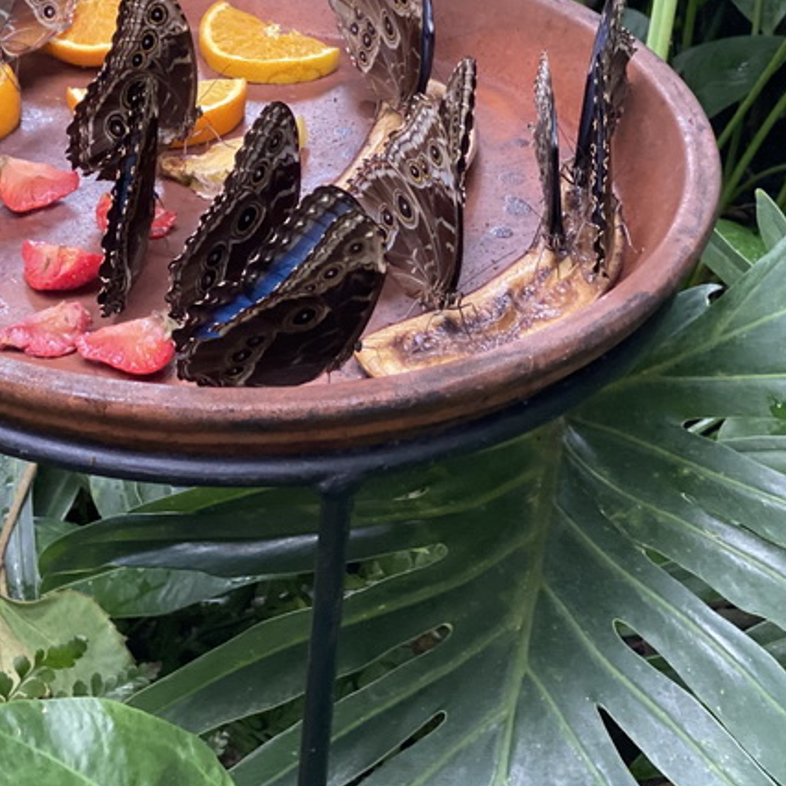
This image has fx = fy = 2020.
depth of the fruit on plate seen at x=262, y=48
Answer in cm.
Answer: 95.1
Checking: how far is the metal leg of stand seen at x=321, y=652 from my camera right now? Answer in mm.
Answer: 761
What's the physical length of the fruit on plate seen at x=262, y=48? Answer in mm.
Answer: 66
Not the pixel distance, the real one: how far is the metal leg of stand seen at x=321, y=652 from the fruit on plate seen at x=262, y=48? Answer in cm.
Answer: 31.4
